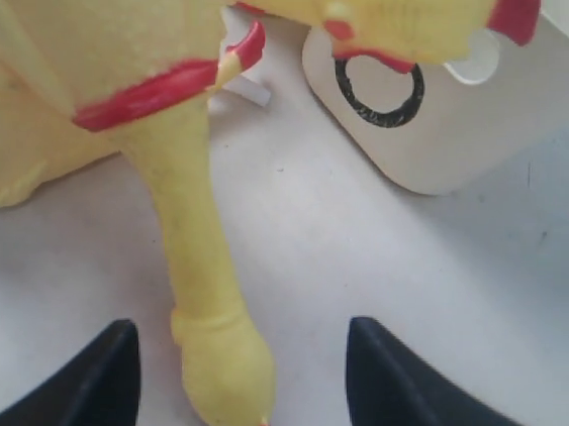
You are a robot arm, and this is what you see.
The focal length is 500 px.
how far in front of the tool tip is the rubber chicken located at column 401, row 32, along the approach 3.7 in
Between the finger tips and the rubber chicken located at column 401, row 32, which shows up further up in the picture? the rubber chicken located at column 401, row 32
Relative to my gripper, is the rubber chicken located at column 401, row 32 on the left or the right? right
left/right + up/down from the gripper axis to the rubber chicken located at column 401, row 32 2.3 in right and 2.9 in up
